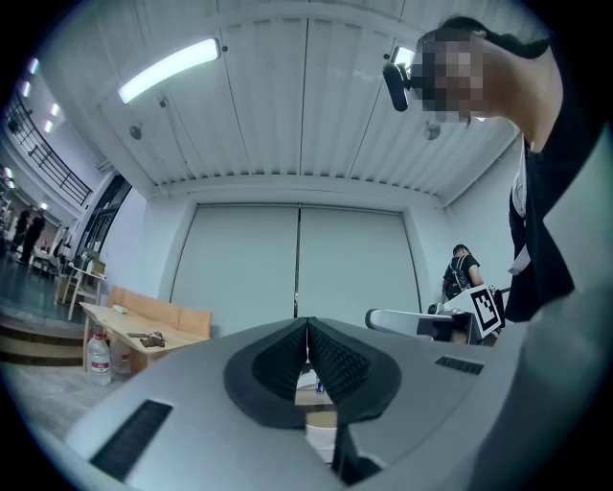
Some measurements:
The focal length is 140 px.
The spot at <225, 136> lies at roughly 5 ft from the camera.
From the look of it, the spot at <321, 173> is 6 ft from the camera.
The depth of the spot at <414, 191> is 7 ft.
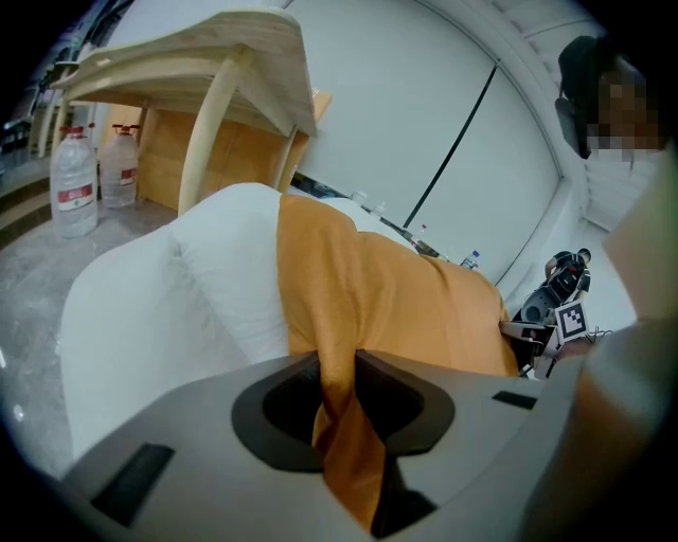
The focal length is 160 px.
The spot at <344, 144> lies at roughly 3 ft from the camera.
From the look of it, the spot at <439, 141> is 3 ft from the camera.
The depth of the spot at <464, 166> is 3 ft.
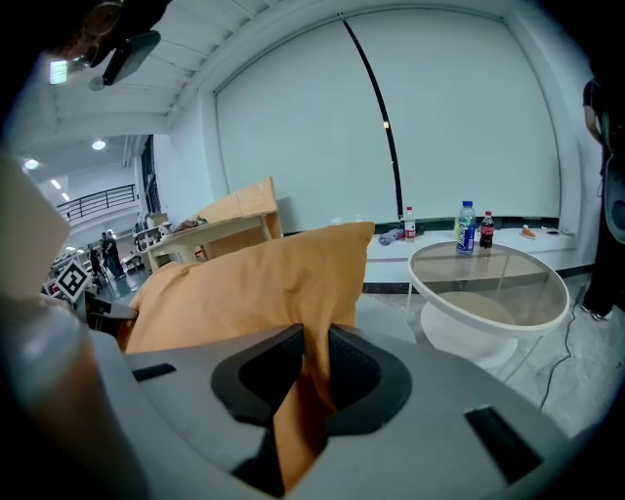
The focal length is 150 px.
The spot at <329, 189> lies at roughly 4 ft from the camera.
From the look of it, the spot at <193, 155> is 4 ft from the camera.
The depth of the spot at <234, 204> is 4 ft.
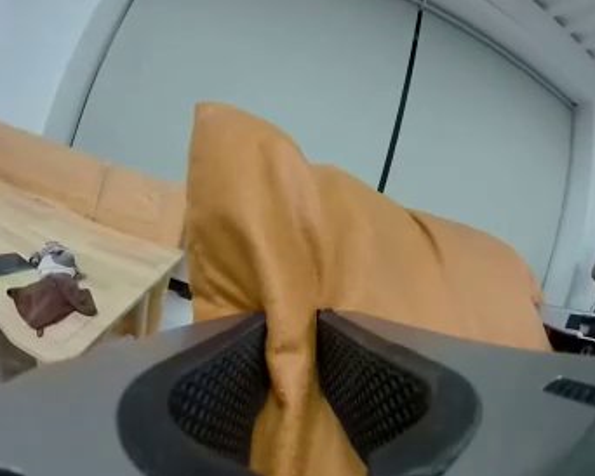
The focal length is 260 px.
The spot at <378, 70> lies at roughly 4 ft from the camera.
From the look of it, the spot at <387, 32> is 4 ft from the camera.
The depth of the spot at <56, 80> is 3 ft.
